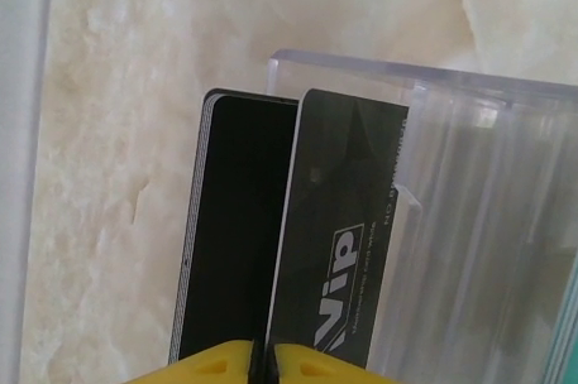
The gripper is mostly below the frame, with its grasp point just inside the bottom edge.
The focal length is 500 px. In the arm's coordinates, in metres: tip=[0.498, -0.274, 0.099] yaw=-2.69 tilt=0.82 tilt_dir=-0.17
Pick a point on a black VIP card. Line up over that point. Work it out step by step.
Black VIP card: at (339, 233)
Where the gripper would land: (343, 334)
Gap right in the picture ≈ 0.005 m
Gap up in the picture ≈ 0.024 m
Picture right, in the arm's axes = (cos(yaw), sin(yaw)) = (cos(-2.69), sin(-2.69)) = (-0.900, -0.436)
Picture up, in the arm's axes = (-sin(yaw), cos(yaw)) = (0.436, -0.900)
Move = gap right × picture right + gap up × picture up = 0.005 × (-0.900, -0.436) + 0.024 × (0.436, -0.900) = (0.006, -0.024) m
New position = tip + move = (0.498, -0.274) + (0.006, -0.024) = (0.504, -0.298) m
Length of the move = √(0.006² + (-0.024)²) = 0.025 m
Already lined up (within 0.02 m)? 0.025 ≥ 0.02, so no
